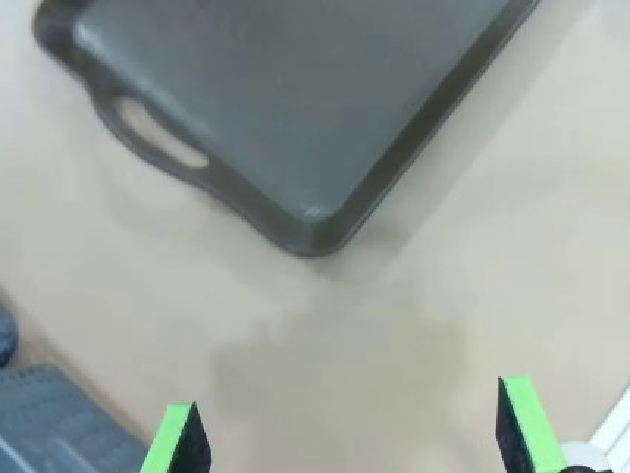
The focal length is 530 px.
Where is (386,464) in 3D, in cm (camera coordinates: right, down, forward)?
(4.9, 15.2, 33.3)

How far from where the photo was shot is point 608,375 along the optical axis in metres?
0.33

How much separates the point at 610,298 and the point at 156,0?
389mm

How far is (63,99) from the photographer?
1.177 feet

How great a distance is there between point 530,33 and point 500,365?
0.23 m

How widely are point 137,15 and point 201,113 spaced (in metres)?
0.10

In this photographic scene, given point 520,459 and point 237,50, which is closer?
point 520,459

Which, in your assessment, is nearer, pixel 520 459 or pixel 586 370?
pixel 520 459

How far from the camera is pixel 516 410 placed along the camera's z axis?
0.11 metres

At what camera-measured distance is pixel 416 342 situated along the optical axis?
0.34 metres

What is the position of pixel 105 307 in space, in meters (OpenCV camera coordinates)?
(-0.145, 0.049, 0.348)

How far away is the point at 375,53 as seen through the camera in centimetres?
34.5

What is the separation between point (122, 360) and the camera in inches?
13.59

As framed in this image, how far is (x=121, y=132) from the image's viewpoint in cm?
31.5

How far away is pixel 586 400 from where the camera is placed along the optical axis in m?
0.33

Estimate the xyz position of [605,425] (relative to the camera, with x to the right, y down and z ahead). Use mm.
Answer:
(290, 184, 451)

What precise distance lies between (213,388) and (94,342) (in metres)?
0.09

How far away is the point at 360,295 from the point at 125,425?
0.19 metres

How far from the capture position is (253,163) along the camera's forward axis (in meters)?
0.34

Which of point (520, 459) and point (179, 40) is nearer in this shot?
point (520, 459)

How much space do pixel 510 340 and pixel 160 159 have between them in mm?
253
